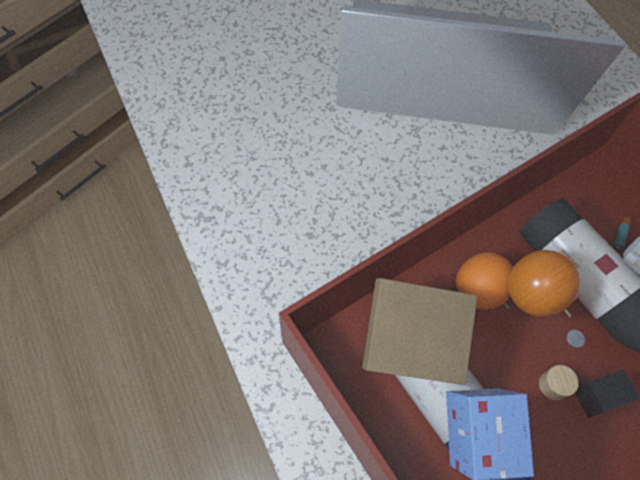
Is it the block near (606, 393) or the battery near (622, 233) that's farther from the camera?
Farther: the battery
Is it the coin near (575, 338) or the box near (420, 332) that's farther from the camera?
Farther: the coin
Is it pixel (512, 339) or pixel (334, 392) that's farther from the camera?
Farther: pixel (512, 339)
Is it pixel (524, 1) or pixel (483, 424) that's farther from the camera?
Farther: pixel (524, 1)
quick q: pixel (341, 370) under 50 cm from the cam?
no
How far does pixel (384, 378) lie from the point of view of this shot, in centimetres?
Looks like 73.7 cm.
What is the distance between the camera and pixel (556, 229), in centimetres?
Pixel (556, 229) sits about 75.9 cm away.
